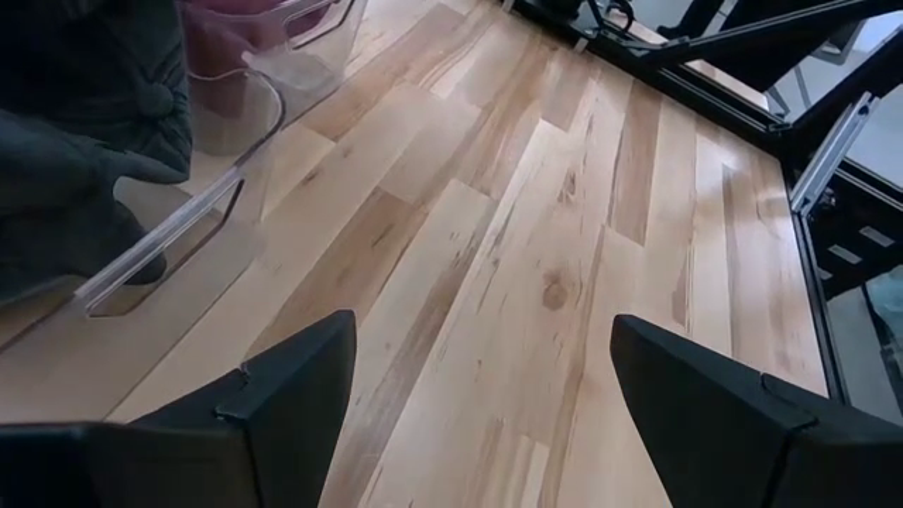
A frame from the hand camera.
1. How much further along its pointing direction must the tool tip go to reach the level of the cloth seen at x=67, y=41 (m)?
approximately 0.121m
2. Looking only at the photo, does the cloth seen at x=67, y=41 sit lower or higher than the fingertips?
higher
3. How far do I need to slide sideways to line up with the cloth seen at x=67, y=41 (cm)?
18.0cm left
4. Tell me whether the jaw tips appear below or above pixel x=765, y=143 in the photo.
below
